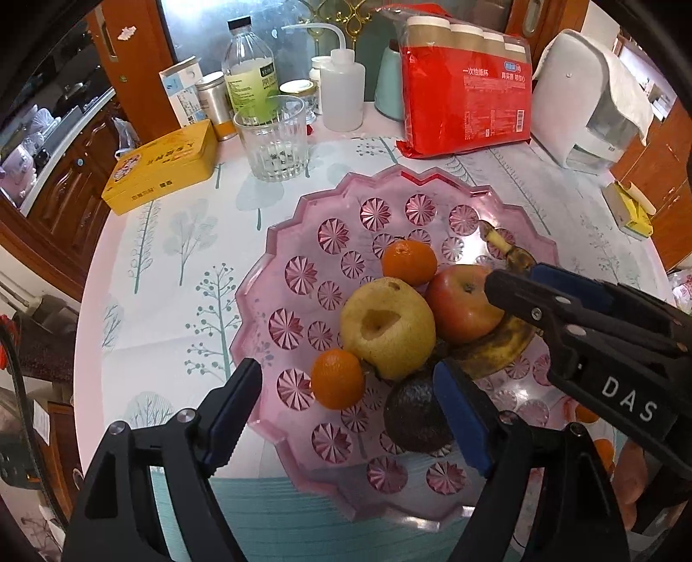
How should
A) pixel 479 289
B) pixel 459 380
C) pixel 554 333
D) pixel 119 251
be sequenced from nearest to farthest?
pixel 554 333 < pixel 459 380 < pixel 479 289 < pixel 119 251

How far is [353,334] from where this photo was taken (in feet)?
0.581

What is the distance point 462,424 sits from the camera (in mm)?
79

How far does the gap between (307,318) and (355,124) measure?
0.309 m

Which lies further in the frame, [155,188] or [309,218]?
[155,188]

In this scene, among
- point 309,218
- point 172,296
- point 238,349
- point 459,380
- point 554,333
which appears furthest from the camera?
point 172,296

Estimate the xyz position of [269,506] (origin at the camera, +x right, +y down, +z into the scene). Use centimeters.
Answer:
(-6.3, 17.9, 16.3)

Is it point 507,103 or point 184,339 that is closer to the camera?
point 184,339

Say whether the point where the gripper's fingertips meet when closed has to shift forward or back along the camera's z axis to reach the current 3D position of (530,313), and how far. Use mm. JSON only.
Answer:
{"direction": "back", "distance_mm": 38}

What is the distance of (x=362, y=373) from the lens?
0.161 metres

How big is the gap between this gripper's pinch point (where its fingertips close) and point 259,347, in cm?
6.2

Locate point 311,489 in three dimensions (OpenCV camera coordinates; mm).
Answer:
(-18, 109, 117)

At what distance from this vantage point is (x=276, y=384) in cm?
15.8

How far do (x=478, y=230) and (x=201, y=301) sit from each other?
0.900 ft

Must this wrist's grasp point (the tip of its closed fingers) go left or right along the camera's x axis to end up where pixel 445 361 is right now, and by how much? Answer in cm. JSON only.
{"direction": "right", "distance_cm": 4.4}

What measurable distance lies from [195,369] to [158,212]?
0.228 metres

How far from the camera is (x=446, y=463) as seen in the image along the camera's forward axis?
0.150m

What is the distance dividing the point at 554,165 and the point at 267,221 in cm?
52.1

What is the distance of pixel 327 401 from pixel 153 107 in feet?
1.743

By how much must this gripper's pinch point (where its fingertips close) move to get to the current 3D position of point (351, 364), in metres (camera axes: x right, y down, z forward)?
(0.005, 0.009, 0.028)

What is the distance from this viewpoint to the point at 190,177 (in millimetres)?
290

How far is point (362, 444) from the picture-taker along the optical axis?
159mm

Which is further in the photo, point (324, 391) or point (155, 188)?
point (155, 188)

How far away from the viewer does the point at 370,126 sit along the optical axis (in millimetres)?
353

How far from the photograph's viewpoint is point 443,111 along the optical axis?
0.834ft

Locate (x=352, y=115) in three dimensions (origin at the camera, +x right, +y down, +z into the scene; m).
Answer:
(0.012, -0.258, 0.324)

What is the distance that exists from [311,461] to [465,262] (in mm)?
211
